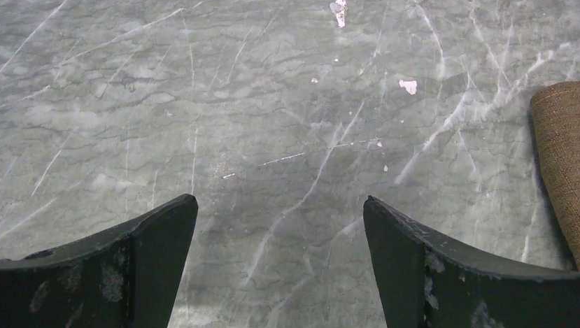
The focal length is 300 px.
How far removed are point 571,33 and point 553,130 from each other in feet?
0.33

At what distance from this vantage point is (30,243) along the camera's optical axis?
0.559 ft

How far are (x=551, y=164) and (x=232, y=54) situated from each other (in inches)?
8.18

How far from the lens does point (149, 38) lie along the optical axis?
216mm

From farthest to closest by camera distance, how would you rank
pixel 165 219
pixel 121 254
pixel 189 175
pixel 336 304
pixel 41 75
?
1. pixel 41 75
2. pixel 189 175
3. pixel 336 304
4. pixel 165 219
5. pixel 121 254

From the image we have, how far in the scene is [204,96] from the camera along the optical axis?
0.656 ft

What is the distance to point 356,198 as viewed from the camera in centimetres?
17.7

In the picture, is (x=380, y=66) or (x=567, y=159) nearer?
(x=567, y=159)

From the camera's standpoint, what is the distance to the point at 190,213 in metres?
0.14

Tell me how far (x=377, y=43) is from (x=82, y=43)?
0.21 m

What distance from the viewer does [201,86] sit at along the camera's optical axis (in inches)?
7.98

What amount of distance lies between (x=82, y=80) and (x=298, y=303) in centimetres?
20.2

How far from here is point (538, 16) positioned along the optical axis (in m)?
0.22

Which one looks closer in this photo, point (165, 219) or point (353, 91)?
point (165, 219)

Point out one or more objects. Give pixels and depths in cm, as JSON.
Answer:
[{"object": "napkin", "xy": [562, 164], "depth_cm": 16.5}]

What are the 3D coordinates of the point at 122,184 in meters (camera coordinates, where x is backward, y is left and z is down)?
(-0.181, 0.101, 0.013)

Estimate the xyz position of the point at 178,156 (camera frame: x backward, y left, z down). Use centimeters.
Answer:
(-18.7, 6.9, -0.5)

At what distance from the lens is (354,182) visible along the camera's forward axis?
0.592 feet
